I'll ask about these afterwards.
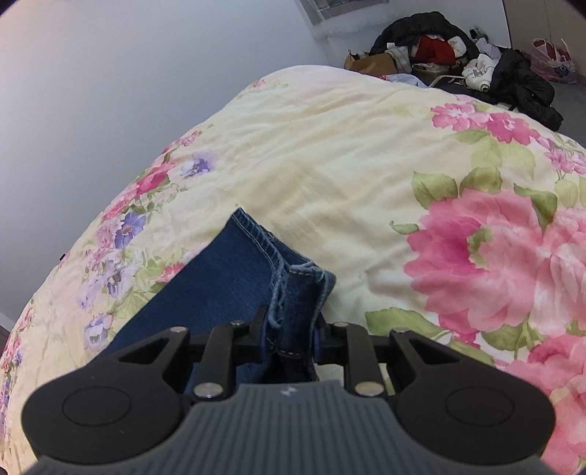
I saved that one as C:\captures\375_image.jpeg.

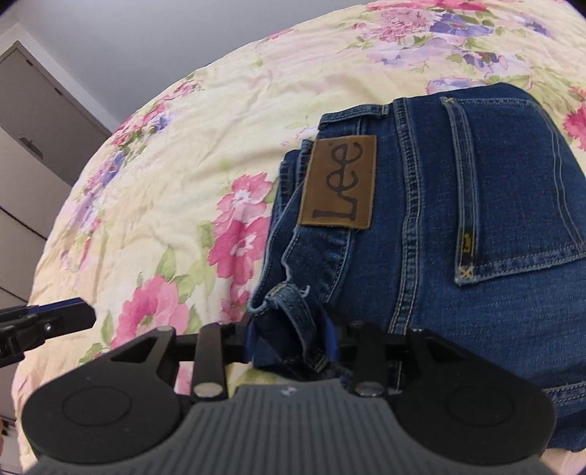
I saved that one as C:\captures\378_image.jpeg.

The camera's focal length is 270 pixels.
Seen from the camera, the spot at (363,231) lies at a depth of 17 centimetres.
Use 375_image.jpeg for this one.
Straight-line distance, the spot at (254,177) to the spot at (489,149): 28 centimetres.
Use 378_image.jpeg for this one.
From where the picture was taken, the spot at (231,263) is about 25 centimetres away.
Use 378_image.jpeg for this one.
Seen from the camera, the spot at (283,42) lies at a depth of 49 centimetres.
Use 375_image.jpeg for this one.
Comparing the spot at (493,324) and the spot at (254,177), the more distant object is the spot at (254,177).
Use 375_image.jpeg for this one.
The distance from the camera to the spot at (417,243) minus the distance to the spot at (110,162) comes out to -124 centimetres.
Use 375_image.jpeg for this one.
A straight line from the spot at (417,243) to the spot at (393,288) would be 4 centimetres long.
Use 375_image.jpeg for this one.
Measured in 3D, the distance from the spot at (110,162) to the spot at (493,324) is 194 centimetres.
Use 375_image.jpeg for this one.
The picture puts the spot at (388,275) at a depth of 20 centimetres.
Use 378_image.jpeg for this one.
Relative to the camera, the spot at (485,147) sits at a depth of 14 centimetres.
